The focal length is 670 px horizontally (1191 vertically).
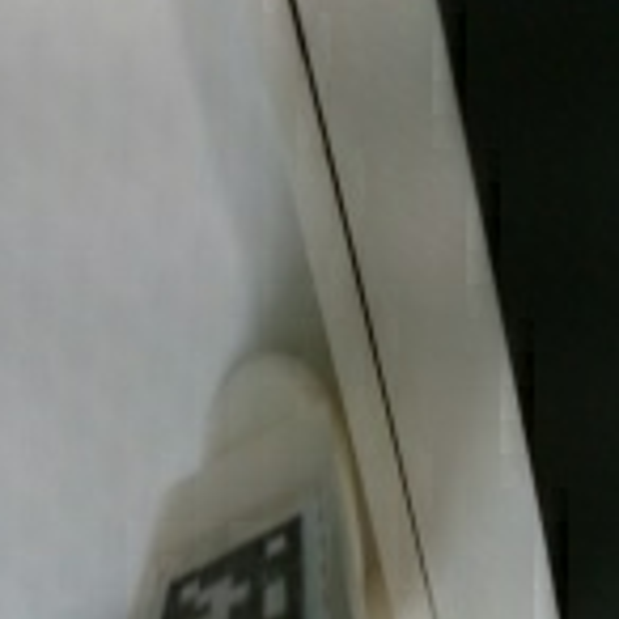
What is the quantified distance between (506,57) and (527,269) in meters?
0.025

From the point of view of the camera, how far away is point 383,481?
117 mm

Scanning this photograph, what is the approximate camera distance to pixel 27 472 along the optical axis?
0.142 metres

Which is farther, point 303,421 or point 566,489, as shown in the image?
point 566,489

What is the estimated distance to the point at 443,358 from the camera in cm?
11.5

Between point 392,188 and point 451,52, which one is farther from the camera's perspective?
point 451,52

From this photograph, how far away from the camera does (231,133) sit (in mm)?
134

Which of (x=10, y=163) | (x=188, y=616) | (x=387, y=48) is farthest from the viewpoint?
(x=10, y=163)

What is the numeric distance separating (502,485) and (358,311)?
0.101ft

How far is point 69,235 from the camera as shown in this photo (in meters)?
0.136

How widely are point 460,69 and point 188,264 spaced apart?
0.059m

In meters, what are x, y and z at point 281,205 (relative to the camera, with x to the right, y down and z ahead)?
(-0.006, -0.012, 0.136)

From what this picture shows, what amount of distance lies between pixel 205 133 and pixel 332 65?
35 millimetres

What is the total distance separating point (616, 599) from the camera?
0.493ft

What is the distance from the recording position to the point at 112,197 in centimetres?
13.5

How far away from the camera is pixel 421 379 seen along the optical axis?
0.379ft

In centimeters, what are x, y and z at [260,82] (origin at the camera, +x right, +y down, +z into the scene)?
(-1.0, -2.5, 13.3)

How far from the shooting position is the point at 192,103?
0.133 meters

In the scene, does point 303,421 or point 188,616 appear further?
point 303,421

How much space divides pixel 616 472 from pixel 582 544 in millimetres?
11

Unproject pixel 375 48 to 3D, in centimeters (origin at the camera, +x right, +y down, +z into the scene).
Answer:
(1.0, -2.3, 10.8)

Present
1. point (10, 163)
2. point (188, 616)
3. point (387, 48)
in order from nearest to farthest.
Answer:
1. point (188, 616)
2. point (387, 48)
3. point (10, 163)

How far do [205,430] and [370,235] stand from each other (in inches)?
1.85
